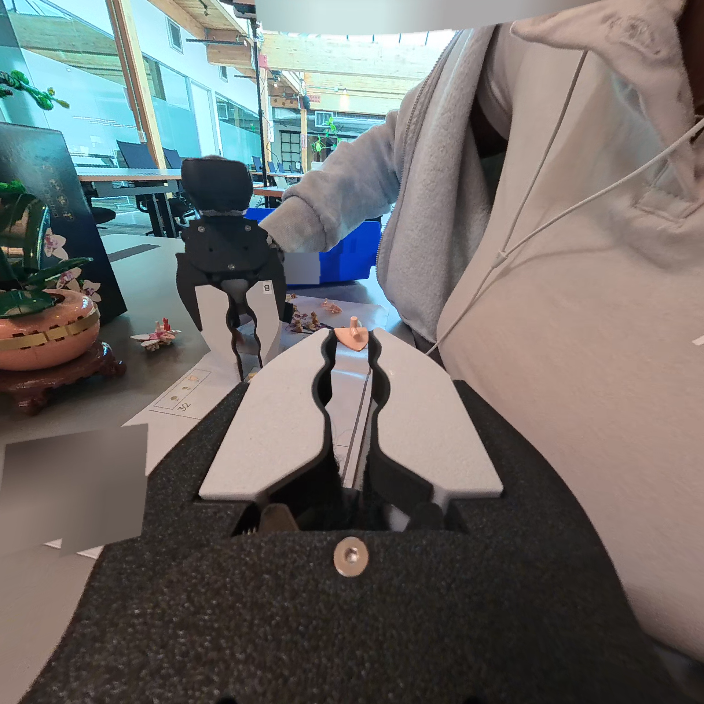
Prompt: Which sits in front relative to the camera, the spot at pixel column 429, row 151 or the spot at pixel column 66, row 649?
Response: spot at pixel column 66, row 649

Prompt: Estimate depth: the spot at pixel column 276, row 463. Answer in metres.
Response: 0.070

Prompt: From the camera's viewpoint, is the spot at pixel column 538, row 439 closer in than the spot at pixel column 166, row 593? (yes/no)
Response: No

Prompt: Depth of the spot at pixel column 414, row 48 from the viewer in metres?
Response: 4.877

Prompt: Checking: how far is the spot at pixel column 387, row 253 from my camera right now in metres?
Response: 0.364

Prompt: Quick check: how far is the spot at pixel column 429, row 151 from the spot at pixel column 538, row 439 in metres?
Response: 0.262

